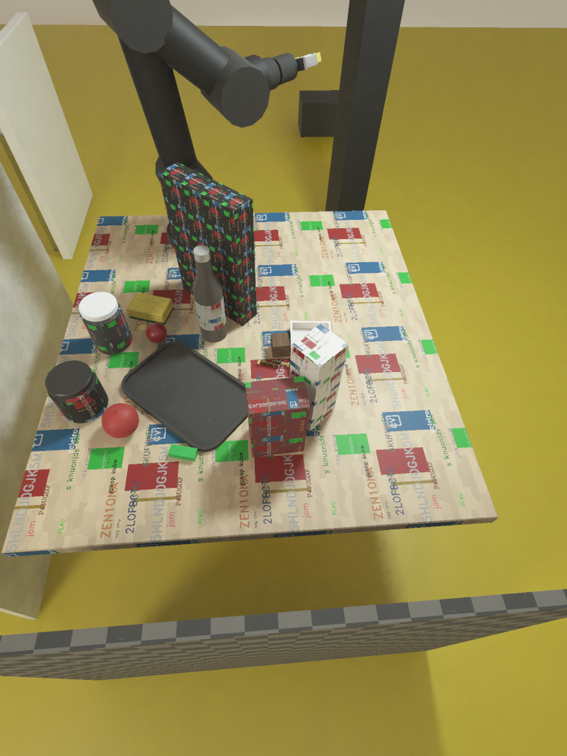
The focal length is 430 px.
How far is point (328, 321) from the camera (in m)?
0.99
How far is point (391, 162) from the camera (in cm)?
266.5
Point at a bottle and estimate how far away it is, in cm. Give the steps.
Location: (208, 297)
Edge pixels: (193, 295), (222, 292)
Apparent span = sqrt((222 - 193)^2 + (295 - 292)^2) = 29 px
Real span ≈ 5.9 cm
Depth = focal length * real span / apparent span = 430 * 5.9 / 29 = 87.5 cm
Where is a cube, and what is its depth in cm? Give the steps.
Location: (280, 345)
Edge pixels: (279, 333), (281, 356)
Apparent span = sqrt((281 - 279)^2 + (356 - 333)^2) = 23 px
Real span ≈ 5.2 cm
Depth = focal length * real span / apparent span = 430 * 5.2 / 23 = 97.2 cm
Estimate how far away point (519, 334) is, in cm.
185.1
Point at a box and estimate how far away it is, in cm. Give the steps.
Location: (216, 229)
Edge pixels: (202, 174), (234, 320)
Apparent span = sqrt((234 - 202)^2 + (320 - 174)^2) = 149 px
Real span ≈ 31.5 cm
Depth = focal length * real span / apparent span = 430 * 31.5 / 149 = 90.9 cm
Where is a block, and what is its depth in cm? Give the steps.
Location: (182, 452)
Edge pixels: (169, 450), (196, 455)
Apparent span = sqrt((196 - 169)^2 + (455 - 450)^2) = 27 px
Real span ≈ 5.3 cm
Depth = focal length * real span / apparent span = 430 * 5.3 / 27 = 84.4 cm
